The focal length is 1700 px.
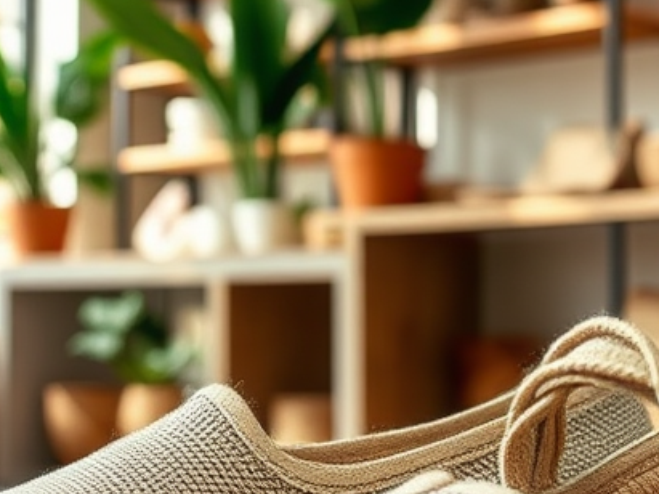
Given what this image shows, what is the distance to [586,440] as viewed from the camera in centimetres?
65

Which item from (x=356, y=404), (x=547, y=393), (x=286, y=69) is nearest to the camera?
(x=547, y=393)

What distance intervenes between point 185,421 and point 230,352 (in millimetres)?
3071

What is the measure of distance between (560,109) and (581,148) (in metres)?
0.74

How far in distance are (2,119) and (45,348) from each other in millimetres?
600

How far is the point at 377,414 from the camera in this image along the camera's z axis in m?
3.38

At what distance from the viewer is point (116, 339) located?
4105 millimetres

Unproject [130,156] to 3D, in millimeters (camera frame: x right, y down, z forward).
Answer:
(-556, -253, 4785)

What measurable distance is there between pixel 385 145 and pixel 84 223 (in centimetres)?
176

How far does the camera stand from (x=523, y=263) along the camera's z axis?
13.6ft

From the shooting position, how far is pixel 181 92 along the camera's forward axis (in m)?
5.01

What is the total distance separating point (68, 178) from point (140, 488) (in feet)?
15.4

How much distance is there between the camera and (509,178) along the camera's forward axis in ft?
14.0

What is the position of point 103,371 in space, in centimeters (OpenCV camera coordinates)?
(-61, 34, 463)

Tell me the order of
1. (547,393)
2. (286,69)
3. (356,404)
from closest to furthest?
(547,393) < (356,404) < (286,69)

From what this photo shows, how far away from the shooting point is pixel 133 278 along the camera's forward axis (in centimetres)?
389

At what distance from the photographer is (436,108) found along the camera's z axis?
4.43m

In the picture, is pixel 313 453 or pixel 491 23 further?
pixel 491 23

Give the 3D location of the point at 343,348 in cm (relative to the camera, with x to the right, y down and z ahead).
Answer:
(3, 20, 337)

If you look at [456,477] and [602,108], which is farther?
[602,108]

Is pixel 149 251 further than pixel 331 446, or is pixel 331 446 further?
pixel 149 251

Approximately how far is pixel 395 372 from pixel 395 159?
1.52ft

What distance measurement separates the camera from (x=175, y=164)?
15.3ft
